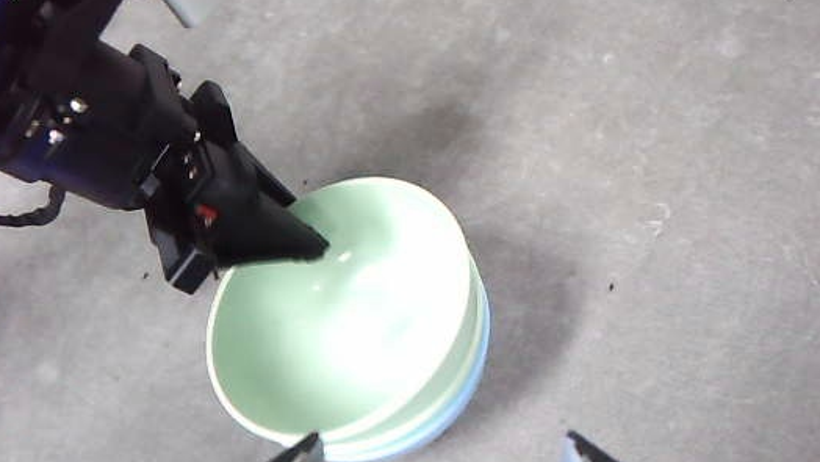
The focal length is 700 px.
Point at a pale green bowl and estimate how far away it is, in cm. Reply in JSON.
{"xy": [346, 346], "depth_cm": 37.3}
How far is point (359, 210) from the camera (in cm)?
36.2
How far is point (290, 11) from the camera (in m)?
0.543
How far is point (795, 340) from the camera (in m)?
0.369
